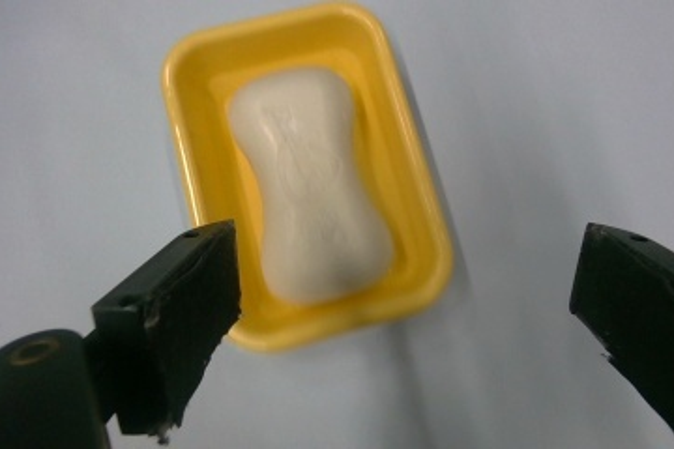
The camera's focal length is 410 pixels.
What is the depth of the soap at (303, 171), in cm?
15.4
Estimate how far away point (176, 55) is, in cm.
16.0
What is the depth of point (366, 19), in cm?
16.3
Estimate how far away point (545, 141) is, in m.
0.200
